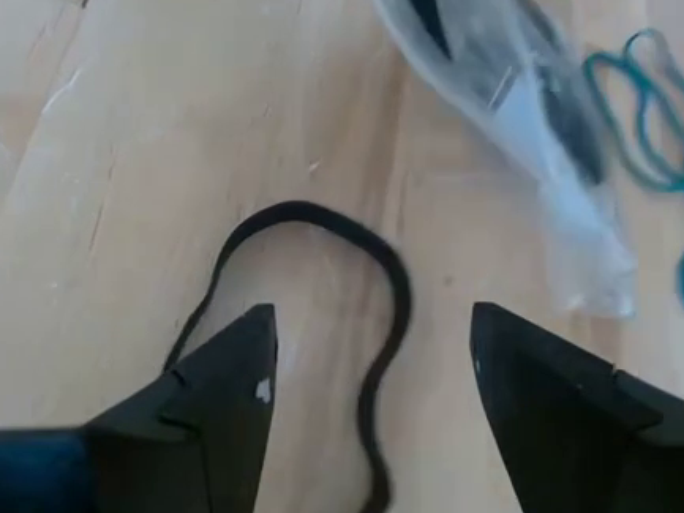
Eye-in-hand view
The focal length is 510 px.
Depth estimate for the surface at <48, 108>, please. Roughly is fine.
It's roughly 17 centimetres from the lens.
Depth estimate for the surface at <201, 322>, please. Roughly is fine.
It's roughly 16 centimetres from the lens.
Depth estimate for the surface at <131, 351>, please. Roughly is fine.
It's roughly 16 centimetres from the lens.
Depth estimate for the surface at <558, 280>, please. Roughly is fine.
It's roughly 21 centimetres from the lens.
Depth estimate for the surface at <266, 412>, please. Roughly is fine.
It's roughly 9 centimetres from the lens.
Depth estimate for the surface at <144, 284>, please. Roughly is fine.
It's roughly 16 centimetres from the lens.
